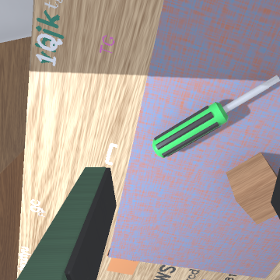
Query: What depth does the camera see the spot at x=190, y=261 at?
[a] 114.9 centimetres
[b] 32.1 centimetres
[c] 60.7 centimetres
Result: b
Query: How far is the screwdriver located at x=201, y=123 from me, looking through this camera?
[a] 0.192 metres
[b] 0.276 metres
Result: a
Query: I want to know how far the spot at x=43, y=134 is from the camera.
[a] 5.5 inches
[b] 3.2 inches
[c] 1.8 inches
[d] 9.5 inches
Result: d
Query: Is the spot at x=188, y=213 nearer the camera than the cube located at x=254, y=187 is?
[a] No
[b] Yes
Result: a
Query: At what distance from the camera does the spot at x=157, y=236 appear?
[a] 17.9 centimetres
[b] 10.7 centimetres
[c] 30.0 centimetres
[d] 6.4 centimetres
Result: c
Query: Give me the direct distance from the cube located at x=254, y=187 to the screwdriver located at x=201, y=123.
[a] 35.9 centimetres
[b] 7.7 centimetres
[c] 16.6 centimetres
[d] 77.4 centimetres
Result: b
